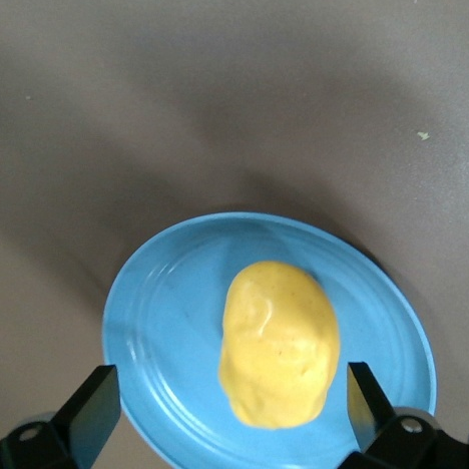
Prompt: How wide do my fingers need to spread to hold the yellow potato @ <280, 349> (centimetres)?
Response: 5.8 cm

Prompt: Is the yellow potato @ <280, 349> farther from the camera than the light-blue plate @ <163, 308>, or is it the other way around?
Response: The light-blue plate

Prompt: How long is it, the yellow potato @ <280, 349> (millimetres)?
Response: 84 mm

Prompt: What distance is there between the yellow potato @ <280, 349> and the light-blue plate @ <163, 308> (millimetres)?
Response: 95 mm

